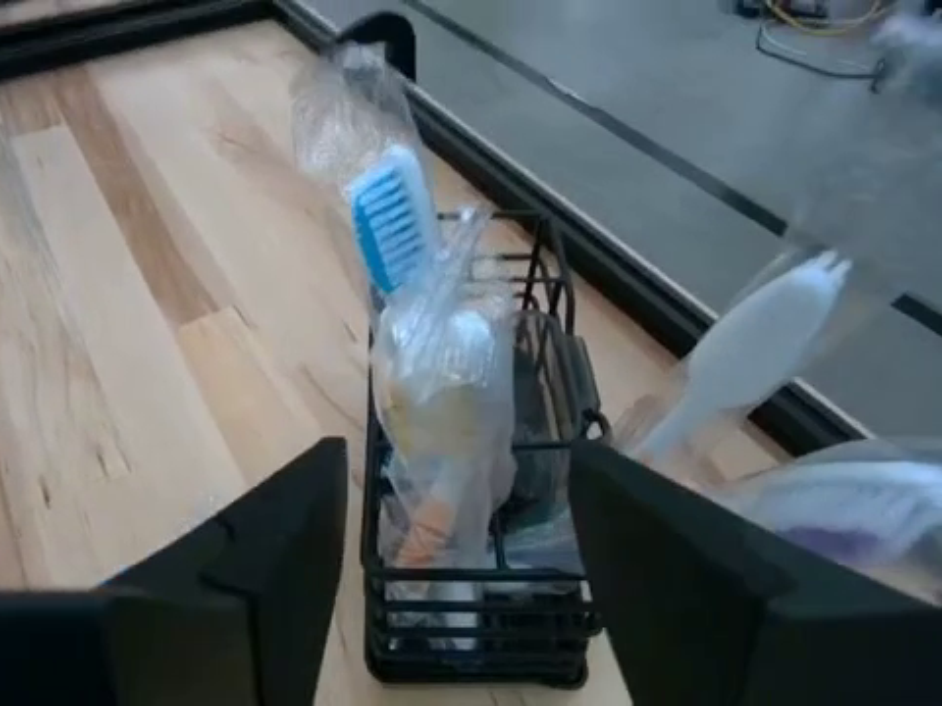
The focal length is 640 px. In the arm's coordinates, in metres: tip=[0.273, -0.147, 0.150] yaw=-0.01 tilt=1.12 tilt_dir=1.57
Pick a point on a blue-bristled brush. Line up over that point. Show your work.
Blue-bristled brush: pixel (391, 202)
Going straight down, the gripper lands: below the image
Gap right in the image ≈ -0.012 m
Gap up in the image ≈ 0.049 m
Image right, in the arm's axes = (cos(yaw), sin(yaw)) = (cos(-0.01), sin(-0.01)) = (1.000, -0.010)
Image up, in the arm's axes = (-sin(yaw), cos(yaw)) = (0.010, 1.000)
Move = gap right · image right + gap up · image up = -0.012 · (1.000, -0.010) + 0.049 · (0.010, 1.000) = (-0.012, 0.049) m
New position = tip + move = (0.273, -0.147) + (-0.012, 0.049) = (0.261, -0.098) m
Distance to move = √((-0.012)² + 0.049²) = 0.050 m
Lined up to begin with (within 0.02 m)? 0.050 ≥ 0.02, so no
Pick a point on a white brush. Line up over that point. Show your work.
White brush: pixel (854, 508)
Going straight down, the gripper lands: below the image
Gap right in the image ≈ 0.054 m
Gap up in the image ≈ -0.016 m (measured parallel to the ground, though from here the point appears above the landing spot)
Image right, in the arm's axes = (cos(yaw), sin(yaw)) = (cos(-0.01), sin(-0.01)) = (1.000, -0.010)
Image up, in the arm's axes = (-sin(yaw), cos(yaw)) = (0.010, 1.000)
Move = gap right · image right + gap up · image up = 0.054 · (1.000, -0.010) + (-0.016) · (0.010, 1.000) = (0.054, -0.017) m
New position = tip + move = (0.273, -0.147) + (0.054, -0.017) = (0.327, -0.164) m
Distance to move = √(0.054² + (-0.017)²) = 0.057 m
Lined up to begin with (within 0.02 m)? 0.057 ≥ 0.02, so no
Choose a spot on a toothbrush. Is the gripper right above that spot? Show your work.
Toothbrush: pixel (754, 346)
Going straight down, the gripper lands: below the image
Gap right in the image ≈ 0.050 m
Gap up in the image ≈ 0.013 m
Image right, in the arm's axes = (cos(yaw), sin(yaw)) = (cos(-0.01), sin(-0.01)) = (1.000, -0.010)
Image up, in the arm's axes = (-sin(yaw), cos(yaw)) = (0.010, 1.000)
Move = gap right · image right + gap up · image up = 0.050 · (1.000, -0.010) + 0.013 · (0.010, 1.000) = (0.050, 0.012) m
New position = tip + move = (0.273, -0.147) + (0.050, 0.012) = (0.323, -0.135) m
Distance to move = √(0.050² + 0.012²) = 0.051 m
Lined up (within 0.02 m)? 0.051 ≥ 0.02, so no
